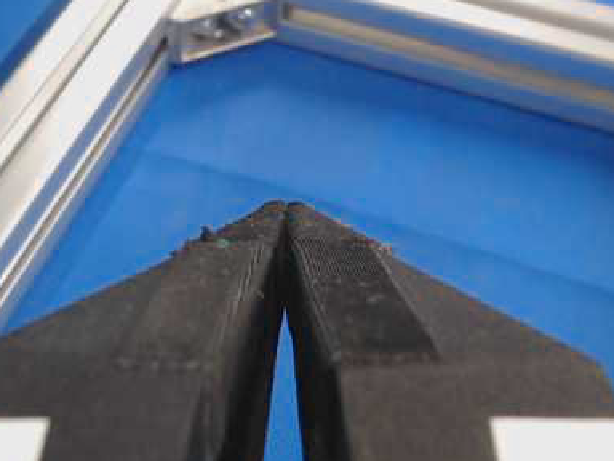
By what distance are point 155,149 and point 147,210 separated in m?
0.025

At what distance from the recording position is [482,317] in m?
0.087

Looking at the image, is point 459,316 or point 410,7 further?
point 410,7

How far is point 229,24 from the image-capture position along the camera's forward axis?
0.333 metres

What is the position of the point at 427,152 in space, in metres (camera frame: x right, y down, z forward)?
(0.037, -0.024, 0.311)

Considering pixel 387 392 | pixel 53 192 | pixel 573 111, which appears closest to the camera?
pixel 387 392

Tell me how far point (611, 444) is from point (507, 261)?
220 mm

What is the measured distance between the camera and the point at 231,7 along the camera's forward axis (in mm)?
328

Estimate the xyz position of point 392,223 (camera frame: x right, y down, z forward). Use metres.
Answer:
(0.024, -0.002, 0.291)

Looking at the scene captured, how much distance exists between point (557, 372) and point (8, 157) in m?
0.236

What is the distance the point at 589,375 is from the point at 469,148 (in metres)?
0.244

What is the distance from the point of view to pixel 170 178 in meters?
0.297

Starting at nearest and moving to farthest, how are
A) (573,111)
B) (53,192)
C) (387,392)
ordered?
(387,392), (53,192), (573,111)

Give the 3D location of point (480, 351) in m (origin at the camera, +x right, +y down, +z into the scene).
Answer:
(0.013, 0.009, 0.078)

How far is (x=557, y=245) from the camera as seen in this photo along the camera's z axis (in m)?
0.289

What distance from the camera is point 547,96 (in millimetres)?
321

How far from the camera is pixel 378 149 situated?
0.311 metres

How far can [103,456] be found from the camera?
6.6 centimetres

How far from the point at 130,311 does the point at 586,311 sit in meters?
0.206

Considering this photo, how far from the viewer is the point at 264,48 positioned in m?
0.339

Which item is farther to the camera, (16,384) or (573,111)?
(573,111)

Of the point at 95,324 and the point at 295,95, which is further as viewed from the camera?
the point at 295,95
